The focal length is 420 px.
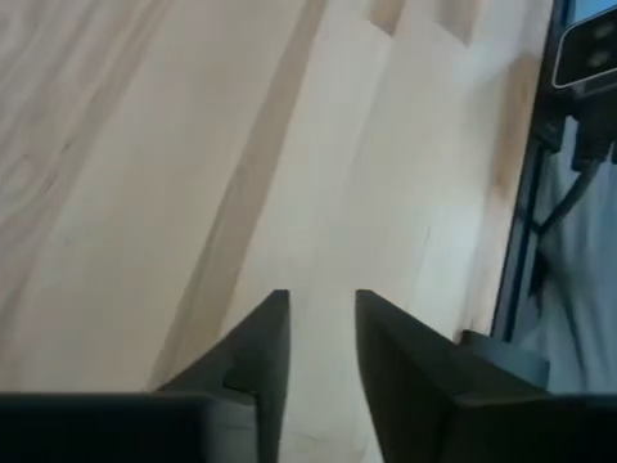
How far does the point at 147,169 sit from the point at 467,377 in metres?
0.111

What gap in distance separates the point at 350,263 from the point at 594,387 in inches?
22.93

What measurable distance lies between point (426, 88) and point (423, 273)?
87 millimetres

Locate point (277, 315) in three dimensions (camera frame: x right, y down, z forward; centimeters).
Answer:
(-0.7, 1.7, 8.6)

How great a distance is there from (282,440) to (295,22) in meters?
0.159

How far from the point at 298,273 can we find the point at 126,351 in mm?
64

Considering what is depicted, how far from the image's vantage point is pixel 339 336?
161mm

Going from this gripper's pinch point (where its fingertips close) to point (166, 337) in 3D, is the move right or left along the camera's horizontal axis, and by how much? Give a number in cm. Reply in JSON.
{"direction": "left", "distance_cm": 5.0}

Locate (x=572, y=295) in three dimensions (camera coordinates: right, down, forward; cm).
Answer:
(38.5, 9.3, 61.9)

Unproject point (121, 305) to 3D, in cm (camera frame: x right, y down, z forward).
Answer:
(-5.7, 2.3, 12.5)

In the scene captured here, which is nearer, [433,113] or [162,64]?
[162,64]

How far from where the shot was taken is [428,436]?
0.064 metres

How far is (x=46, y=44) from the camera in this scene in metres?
0.122

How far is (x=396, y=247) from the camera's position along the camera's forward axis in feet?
0.589

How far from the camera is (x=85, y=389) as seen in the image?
117 millimetres

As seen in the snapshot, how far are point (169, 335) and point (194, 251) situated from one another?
0.028 m

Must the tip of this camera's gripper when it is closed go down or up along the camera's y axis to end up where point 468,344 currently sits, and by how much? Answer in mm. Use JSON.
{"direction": "down", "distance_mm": 30}

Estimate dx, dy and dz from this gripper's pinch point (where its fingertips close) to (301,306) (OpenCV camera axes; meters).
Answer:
(-0.008, 0.008, 0.045)

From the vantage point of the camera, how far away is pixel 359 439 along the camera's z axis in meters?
0.160

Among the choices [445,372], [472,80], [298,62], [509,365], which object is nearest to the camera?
[445,372]

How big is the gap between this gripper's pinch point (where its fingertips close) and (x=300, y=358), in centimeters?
5.0

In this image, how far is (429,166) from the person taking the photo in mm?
195

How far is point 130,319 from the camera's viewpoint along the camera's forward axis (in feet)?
0.411

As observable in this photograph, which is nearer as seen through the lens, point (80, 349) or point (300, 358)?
point (80, 349)

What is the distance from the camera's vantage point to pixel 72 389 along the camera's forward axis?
4.55 inches

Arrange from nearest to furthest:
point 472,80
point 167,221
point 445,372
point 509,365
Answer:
point 445,372 < point 167,221 < point 509,365 < point 472,80

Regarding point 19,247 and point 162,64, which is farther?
point 162,64
